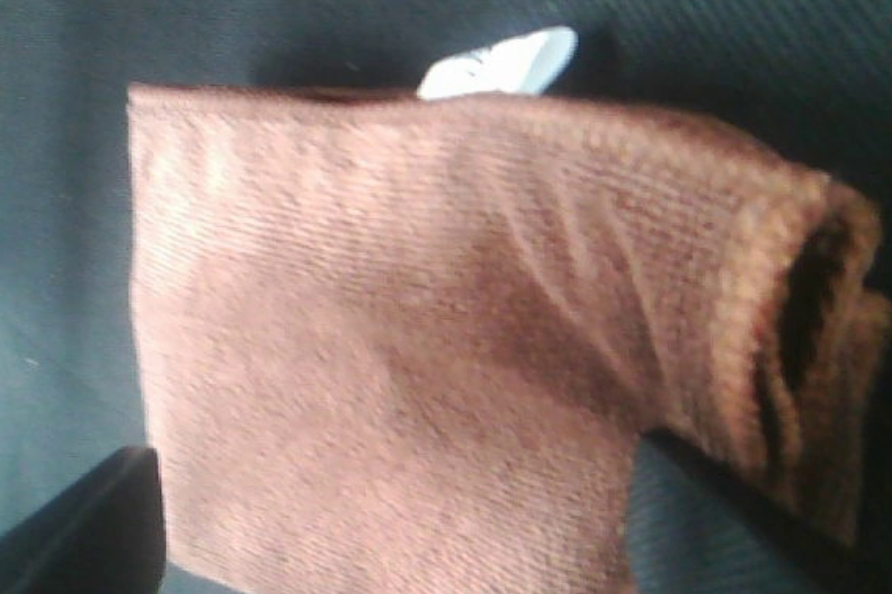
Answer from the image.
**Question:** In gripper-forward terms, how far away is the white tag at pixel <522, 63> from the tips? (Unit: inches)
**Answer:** Along the gripper's pointing direction, the white tag at pixel <522, 63> lies ahead of the fingertips by 1.2 in.

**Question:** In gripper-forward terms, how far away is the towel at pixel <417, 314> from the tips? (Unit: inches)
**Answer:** Along the gripper's pointing direction, the towel at pixel <417, 314> lies ahead of the fingertips by 1.2 in.

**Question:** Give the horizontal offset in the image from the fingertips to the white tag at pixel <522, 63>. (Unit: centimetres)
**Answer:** I need to move sideways to line up with the white tag at pixel <522, 63>, and the move is 2.1 cm to the right.

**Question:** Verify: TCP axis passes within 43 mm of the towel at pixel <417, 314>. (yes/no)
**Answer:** yes

